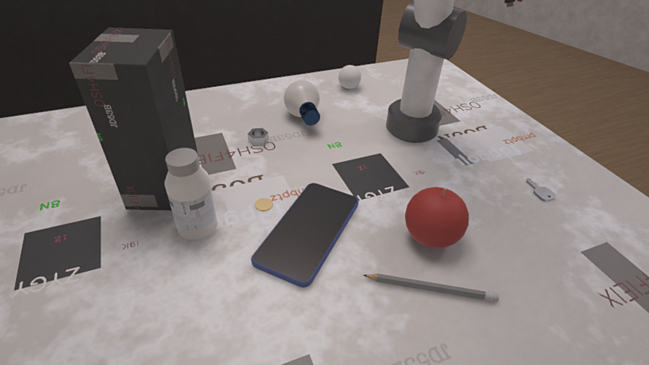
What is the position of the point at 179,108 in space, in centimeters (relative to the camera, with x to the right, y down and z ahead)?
(-16.1, -8.2, 45.4)

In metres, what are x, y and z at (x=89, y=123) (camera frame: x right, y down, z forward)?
(-0.350, -0.088, 0.609)

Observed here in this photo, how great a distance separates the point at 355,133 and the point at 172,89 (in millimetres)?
278

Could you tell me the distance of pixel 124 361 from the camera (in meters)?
0.341

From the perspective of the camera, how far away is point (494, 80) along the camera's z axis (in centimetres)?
232.8

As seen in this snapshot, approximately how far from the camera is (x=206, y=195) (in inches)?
16.48

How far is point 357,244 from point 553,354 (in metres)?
0.205

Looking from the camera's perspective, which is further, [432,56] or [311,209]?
[432,56]

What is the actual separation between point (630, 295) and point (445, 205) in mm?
207

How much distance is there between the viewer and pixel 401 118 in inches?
23.09

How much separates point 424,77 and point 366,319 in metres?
0.332

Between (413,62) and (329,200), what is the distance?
0.730ft

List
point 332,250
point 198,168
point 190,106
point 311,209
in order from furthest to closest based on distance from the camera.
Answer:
point 190,106 > point 311,209 > point 332,250 > point 198,168

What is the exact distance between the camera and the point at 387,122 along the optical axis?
2.014 feet

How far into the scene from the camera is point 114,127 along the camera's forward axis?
15.82 inches

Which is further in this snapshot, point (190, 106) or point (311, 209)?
point (190, 106)

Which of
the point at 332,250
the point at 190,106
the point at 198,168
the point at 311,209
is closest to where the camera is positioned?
the point at 198,168

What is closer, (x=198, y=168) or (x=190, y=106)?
(x=198, y=168)

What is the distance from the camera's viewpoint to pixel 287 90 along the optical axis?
24.24 inches

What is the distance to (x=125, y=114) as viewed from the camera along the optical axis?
1.285 ft

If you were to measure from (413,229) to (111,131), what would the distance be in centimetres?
32.1

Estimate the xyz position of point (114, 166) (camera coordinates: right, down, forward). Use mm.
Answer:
(-222, -17, 433)

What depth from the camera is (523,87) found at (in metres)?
2.272
